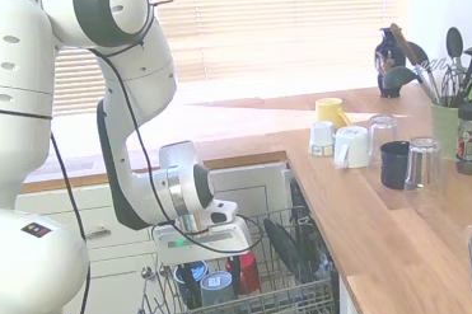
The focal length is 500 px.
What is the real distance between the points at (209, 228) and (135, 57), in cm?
41.9
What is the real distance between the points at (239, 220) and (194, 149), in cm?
17.5
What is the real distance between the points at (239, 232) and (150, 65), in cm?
40.8
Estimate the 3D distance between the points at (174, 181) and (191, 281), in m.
0.286
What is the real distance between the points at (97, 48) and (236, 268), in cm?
54.1
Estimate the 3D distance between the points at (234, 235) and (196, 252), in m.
0.092
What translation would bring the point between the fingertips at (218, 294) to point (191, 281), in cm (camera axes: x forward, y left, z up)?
-1.6, 5.5, 3.1
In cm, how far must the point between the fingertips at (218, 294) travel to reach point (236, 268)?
8.1
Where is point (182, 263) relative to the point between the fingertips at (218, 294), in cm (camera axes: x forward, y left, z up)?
-2.6, 7.2, 7.2
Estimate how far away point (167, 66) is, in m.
0.772
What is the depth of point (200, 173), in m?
0.916
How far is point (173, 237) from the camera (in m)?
1.045
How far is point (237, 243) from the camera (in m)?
1.036
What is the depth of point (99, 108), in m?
0.801
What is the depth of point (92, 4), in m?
0.580
